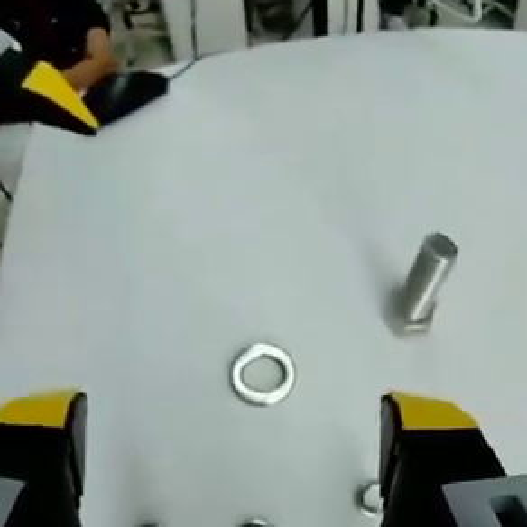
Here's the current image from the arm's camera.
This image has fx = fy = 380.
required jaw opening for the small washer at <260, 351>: 3.4 centimetres.
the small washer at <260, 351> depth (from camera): 20.3 centimetres.
